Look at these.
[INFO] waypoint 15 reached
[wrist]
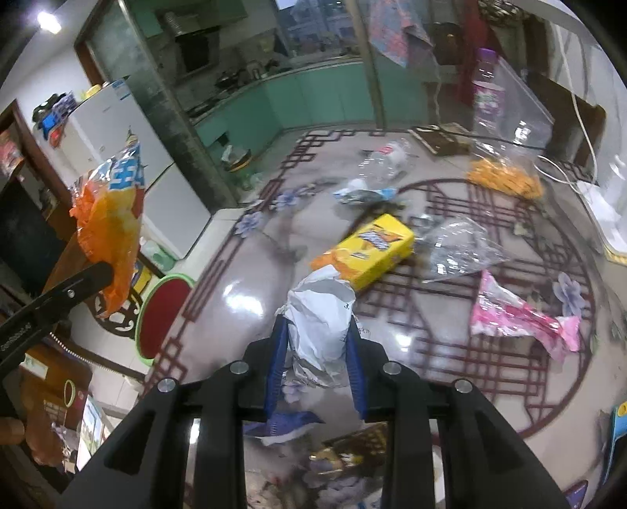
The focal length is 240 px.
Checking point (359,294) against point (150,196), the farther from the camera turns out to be point (150,196).
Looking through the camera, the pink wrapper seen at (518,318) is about 19.0cm away.
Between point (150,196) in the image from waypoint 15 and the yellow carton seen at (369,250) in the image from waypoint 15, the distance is 165.6cm.
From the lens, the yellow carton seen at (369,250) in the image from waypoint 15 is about 29.2cm away.
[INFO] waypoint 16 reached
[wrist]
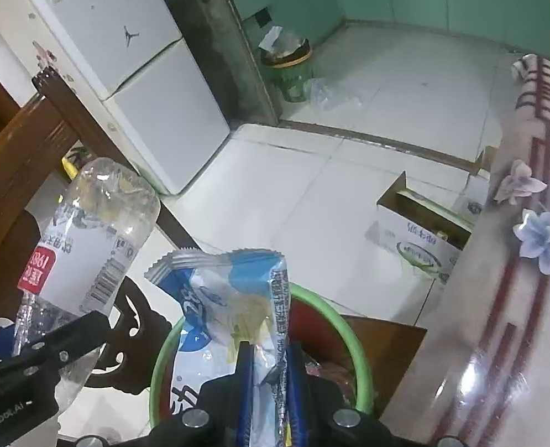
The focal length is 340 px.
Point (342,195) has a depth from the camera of 130.6cm.
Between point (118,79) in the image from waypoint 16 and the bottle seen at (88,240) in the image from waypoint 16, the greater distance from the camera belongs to point (118,79) in the image from waypoint 16.
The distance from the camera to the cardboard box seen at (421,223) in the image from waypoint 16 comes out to 93.1cm.
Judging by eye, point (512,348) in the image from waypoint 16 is 18.9cm from the camera.
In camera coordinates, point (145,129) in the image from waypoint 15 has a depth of 115.5cm.
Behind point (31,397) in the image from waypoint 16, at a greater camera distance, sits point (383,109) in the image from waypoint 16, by 148.1cm.
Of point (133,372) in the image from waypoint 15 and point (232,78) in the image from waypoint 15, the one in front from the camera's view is point (133,372) in the image from waypoint 15.
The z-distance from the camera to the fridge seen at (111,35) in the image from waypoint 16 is 104.6cm.
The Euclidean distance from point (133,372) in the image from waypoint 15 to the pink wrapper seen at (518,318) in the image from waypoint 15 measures 87.9cm.
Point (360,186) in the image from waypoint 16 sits 130.5cm from the camera.
